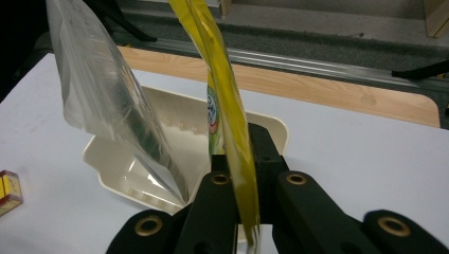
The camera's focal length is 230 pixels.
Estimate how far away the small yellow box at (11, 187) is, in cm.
36.3
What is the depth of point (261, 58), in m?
1.27
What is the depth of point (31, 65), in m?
1.34
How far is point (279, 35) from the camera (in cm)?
134.1
